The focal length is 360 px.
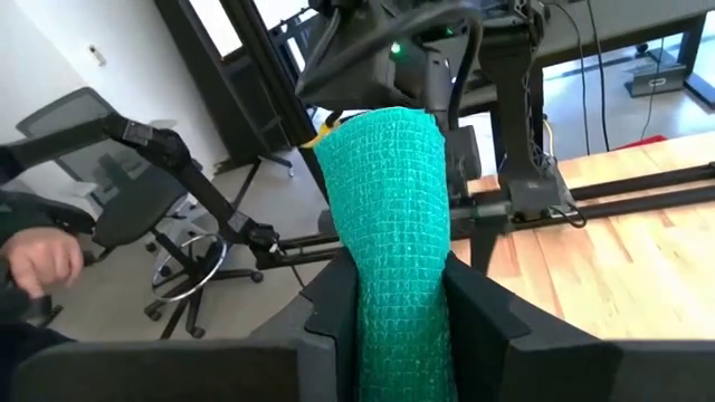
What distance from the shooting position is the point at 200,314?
1.96 m

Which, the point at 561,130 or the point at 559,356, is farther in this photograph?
the point at 561,130

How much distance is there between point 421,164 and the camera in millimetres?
98

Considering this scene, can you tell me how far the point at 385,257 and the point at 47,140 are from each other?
0.70 metres

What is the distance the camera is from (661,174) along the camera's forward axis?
0.70 metres

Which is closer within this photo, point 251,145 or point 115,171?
point 115,171

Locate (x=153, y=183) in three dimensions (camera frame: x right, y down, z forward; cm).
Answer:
(-119.5, -10.6, 202.9)

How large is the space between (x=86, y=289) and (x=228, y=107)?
166.5 cm

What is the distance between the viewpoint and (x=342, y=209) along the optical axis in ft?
0.33

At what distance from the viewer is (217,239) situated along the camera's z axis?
7.468 feet

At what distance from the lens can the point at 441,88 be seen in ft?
0.82

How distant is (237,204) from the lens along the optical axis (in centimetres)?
271.8

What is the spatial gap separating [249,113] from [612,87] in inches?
98.86

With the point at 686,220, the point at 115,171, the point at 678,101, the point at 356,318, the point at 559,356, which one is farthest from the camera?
the point at 115,171

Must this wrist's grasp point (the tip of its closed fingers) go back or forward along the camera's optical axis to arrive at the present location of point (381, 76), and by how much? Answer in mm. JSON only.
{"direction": "forward", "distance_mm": 85}

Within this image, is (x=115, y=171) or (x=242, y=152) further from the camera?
(x=242, y=152)

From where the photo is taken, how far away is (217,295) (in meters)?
2.03

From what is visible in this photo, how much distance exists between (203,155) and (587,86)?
2895mm

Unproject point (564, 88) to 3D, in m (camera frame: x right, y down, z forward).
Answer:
(1.351, -0.766, 2.412)

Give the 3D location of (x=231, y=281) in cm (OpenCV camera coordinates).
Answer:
(-76.3, 45.9, 206.9)

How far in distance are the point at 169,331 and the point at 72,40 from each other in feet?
6.15

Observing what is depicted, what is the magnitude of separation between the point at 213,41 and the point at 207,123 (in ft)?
2.62

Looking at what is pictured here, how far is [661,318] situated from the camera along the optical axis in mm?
528

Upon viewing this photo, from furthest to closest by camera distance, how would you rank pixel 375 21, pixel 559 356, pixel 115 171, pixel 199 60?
pixel 199 60 → pixel 115 171 → pixel 375 21 → pixel 559 356

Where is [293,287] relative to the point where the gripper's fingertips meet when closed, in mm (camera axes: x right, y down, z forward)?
(-382, 427, 1773)

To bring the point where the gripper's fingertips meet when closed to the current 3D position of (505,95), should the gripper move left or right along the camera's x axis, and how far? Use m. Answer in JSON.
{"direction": "right", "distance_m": 0.191}

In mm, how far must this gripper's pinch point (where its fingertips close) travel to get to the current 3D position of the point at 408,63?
146
